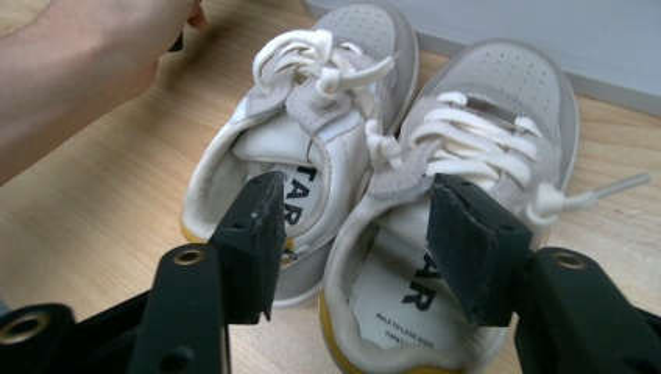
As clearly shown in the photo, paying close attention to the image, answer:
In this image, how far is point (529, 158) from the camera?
0.356ft

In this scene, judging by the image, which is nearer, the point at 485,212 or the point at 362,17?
the point at 485,212

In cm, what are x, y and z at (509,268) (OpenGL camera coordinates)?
(3.8, -1.7, -7.2)

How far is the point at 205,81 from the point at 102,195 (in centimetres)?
9.8

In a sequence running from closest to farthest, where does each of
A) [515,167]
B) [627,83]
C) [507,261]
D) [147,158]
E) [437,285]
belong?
1. [507,261]
2. [515,167]
3. [437,285]
4. [627,83]
5. [147,158]

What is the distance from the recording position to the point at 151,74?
7.92 inches

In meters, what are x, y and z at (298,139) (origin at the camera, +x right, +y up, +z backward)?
(-0.012, 0.019, -0.133)

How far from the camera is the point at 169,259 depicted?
2.64 inches

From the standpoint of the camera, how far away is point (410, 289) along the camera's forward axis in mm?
130

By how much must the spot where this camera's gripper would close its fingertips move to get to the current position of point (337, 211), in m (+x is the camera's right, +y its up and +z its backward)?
(-0.006, 0.000, -0.009)

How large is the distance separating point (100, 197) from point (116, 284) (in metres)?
0.06

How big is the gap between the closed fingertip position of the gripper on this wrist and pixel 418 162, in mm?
26

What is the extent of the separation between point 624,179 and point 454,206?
0.383ft

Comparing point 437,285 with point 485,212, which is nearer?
point 485,212

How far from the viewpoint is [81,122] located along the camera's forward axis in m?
0.18

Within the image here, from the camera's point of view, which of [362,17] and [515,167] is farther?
[362,17]

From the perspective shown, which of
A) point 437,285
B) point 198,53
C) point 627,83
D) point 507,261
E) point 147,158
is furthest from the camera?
point 198,53

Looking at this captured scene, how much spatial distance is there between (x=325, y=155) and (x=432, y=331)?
75mm

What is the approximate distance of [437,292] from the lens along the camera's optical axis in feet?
0.42

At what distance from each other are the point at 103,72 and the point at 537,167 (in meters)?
0.20

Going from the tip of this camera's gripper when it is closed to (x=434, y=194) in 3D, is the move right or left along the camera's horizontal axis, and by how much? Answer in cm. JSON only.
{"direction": "right", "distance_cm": 2.0}

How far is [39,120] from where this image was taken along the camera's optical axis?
0.17 metres

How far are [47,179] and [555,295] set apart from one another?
0.941ft

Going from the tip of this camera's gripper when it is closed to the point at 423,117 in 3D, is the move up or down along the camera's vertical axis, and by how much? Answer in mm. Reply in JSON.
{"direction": "up", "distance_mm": 33}

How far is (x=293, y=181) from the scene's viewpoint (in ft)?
0.52

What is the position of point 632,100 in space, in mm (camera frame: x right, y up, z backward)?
(138, 40, -153)

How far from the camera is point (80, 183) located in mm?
220
